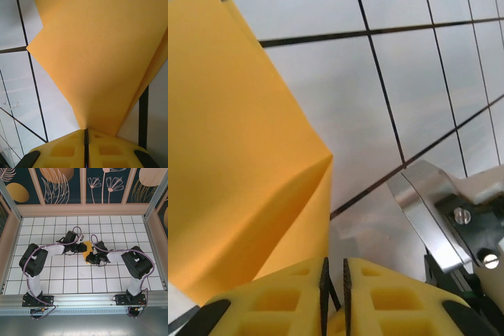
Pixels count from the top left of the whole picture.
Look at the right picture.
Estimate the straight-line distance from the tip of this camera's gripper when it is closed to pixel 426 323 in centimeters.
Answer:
4.0

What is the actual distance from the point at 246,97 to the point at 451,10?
26.0cm

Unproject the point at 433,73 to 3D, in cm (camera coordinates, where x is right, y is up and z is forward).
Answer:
(8.9, 8.7, 25.4)

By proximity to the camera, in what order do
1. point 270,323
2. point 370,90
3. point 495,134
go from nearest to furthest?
point 270,323
point 370,90
point 495,134

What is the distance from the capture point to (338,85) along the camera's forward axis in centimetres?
17.3

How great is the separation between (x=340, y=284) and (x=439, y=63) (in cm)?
21.7

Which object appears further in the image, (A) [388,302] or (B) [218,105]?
(B) [218,105]

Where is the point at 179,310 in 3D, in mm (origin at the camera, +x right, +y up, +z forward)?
(-63, -57, 108)

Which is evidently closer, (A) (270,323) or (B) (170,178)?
(A) (270,323)

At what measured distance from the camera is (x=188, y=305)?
4.35 inches

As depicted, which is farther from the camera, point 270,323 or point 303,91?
point 303,91

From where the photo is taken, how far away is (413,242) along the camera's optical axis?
0.721 feet

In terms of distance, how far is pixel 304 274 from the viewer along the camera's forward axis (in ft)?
0.257

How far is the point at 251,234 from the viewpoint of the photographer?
0.426ft

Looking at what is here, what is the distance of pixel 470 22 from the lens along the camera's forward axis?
31.8cm

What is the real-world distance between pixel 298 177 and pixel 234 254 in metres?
0.050

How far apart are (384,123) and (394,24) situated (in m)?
0.081

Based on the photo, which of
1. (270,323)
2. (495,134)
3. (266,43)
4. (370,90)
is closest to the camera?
(270,323)

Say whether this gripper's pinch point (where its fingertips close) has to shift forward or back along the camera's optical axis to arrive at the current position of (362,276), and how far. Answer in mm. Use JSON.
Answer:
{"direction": "back", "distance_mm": 18}

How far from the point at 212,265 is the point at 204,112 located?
0.066 metres

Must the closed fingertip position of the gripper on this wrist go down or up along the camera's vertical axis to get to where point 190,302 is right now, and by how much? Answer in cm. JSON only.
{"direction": "down", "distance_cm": 2.0}

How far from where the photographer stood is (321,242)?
0.515 feet

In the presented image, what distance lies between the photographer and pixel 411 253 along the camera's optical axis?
0.218 meters

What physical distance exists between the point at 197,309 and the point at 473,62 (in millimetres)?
349

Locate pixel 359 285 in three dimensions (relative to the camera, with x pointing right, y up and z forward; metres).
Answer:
(0.006, -0.030, 0.070)

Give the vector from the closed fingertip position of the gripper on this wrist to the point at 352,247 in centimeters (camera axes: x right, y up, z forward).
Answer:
(1.0, -1.5, 8.1)

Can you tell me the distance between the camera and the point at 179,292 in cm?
10.9
